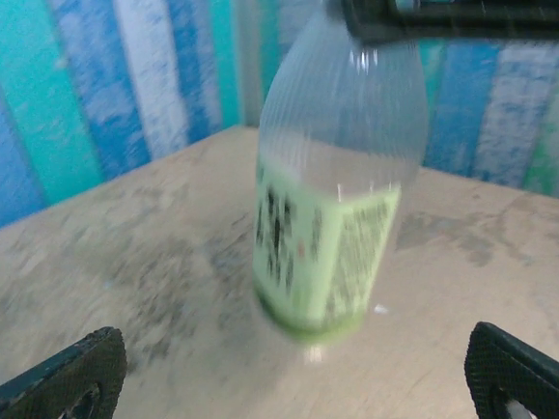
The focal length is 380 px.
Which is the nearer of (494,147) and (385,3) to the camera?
(385,3)

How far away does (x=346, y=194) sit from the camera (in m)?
0.141

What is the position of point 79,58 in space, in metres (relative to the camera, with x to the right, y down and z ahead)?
(-0.285, -0.216, 0.546)

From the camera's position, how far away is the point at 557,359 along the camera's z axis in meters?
0.305

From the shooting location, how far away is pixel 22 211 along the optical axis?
21.00 inches

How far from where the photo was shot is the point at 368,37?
113 millimetres

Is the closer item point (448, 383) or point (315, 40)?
point (315, 40)

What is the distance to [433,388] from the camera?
0.943ft

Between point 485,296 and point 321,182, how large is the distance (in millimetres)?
314

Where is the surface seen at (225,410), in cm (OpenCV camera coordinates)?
(-4.0, 15.0, 28.0)

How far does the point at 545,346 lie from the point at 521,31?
1.040 ft

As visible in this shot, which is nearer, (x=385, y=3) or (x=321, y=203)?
(x=385, y=3)

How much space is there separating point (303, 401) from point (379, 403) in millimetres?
58

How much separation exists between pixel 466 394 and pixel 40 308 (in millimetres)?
395

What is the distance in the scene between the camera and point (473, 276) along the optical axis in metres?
0.396

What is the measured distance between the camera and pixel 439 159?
670mm

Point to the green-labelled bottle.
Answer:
[323,243]

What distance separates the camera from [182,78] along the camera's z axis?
70.4 cm
